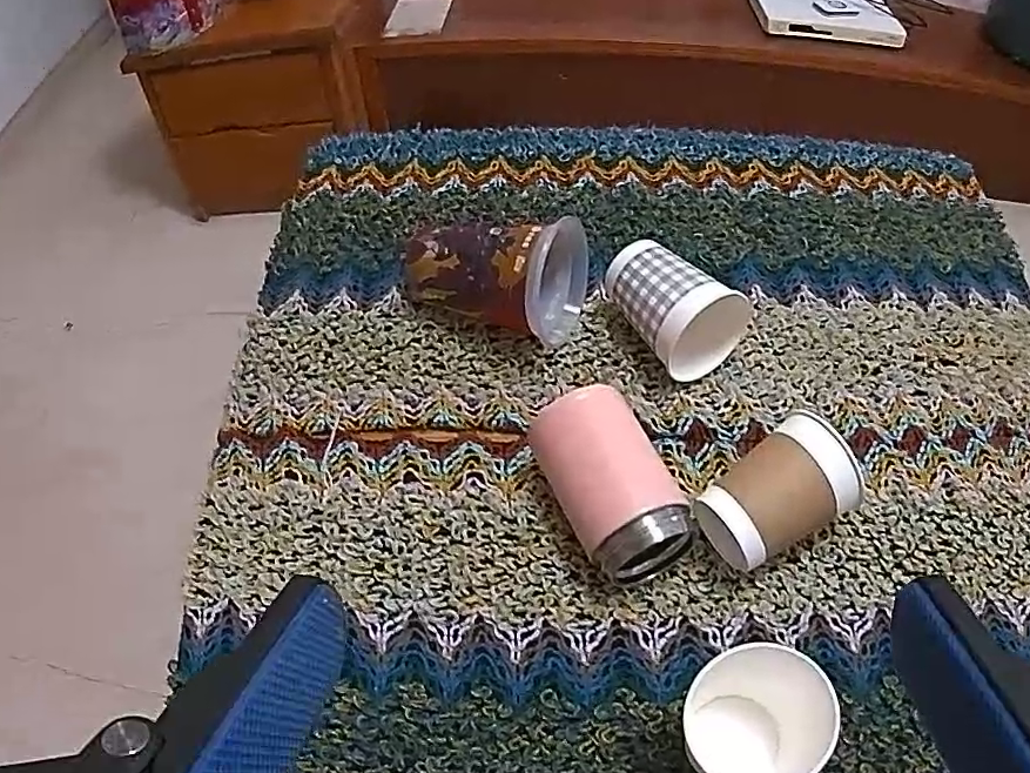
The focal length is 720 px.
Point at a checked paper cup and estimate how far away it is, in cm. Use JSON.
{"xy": [678, 310], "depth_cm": 44.1}
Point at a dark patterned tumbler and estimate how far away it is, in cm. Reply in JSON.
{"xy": [490, 275], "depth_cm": 45.2}
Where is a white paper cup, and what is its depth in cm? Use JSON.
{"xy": [760, 720], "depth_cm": 30.1}
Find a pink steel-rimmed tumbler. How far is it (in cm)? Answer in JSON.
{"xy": [601, 482], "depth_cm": 37.9}
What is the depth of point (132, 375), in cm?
122.1
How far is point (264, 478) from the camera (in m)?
0.43
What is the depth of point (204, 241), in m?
1.42
